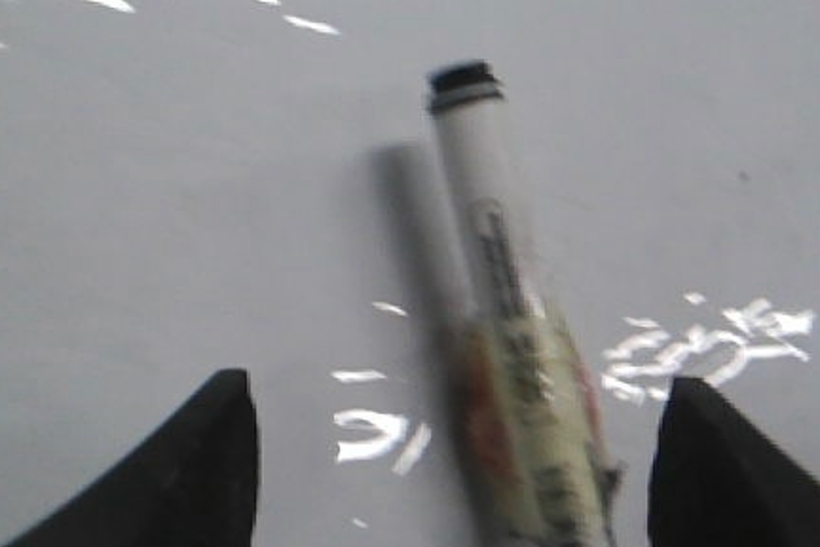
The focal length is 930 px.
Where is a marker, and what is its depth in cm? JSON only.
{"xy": [532, 418], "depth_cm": 17.4}
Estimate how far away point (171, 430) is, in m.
0.094
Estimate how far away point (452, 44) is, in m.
0.205
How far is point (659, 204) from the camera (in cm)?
22.4
